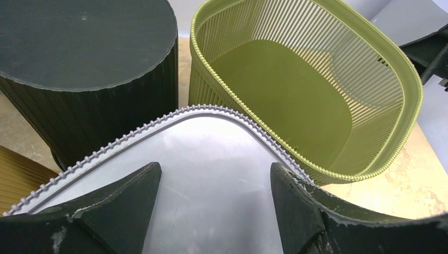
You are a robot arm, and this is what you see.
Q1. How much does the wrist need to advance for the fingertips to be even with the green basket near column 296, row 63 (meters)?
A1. 0.275 meters from the fingertips.

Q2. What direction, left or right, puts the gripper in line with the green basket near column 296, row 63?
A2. Looks like right.

